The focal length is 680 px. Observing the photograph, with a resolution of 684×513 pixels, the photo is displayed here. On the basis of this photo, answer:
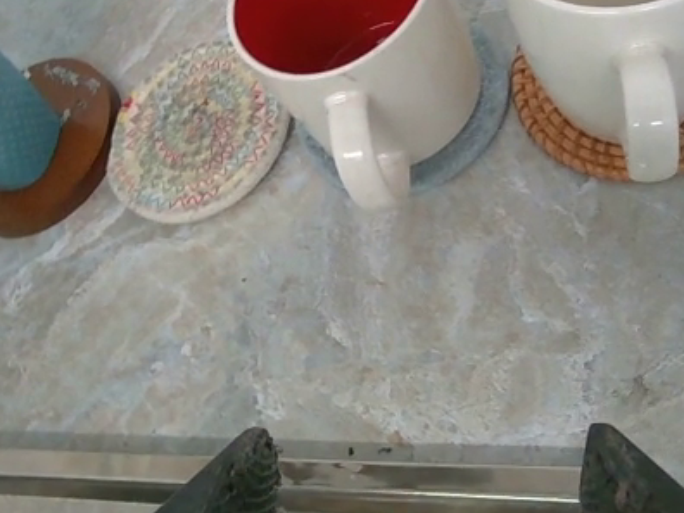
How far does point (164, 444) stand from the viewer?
306mm

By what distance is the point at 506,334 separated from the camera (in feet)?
0.865

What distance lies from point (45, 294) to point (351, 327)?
0.172 metres

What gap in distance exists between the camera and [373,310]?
0.289 meters

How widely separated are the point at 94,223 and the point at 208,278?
83 millimetres

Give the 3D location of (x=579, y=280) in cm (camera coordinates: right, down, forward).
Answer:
(9.4, 1.0, 25.9)

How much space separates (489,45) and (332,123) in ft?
0.364

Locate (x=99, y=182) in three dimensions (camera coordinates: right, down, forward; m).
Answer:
(-0.130, -0.040, 0.377)

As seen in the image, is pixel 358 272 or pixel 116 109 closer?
pixel 358 272

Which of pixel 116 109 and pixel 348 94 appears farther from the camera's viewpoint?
pixel 116 109

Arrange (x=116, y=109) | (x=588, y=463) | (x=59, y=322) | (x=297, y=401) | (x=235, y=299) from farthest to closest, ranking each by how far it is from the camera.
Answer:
(x=116, y=109), (x=59, y=322), (x=235, y=299), (x=297, y=401), (x=588, y=463)

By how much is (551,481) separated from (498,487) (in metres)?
0.019

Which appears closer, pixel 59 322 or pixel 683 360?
pixel 683 360

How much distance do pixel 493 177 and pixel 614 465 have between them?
0.222 meters

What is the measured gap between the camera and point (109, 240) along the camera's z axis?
360 millimetres

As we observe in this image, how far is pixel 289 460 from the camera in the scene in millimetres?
273

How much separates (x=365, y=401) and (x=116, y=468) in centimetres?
11.0

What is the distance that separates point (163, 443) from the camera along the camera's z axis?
0.307 m

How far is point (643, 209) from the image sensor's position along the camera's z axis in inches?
10.17

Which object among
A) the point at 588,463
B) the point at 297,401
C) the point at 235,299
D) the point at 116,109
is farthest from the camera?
the point at 116,109

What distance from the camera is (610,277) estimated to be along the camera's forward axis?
0.837ft

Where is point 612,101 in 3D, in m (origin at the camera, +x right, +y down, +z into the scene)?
(0.089, -0.051, 0.212)

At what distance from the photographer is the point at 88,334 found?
34.4cm
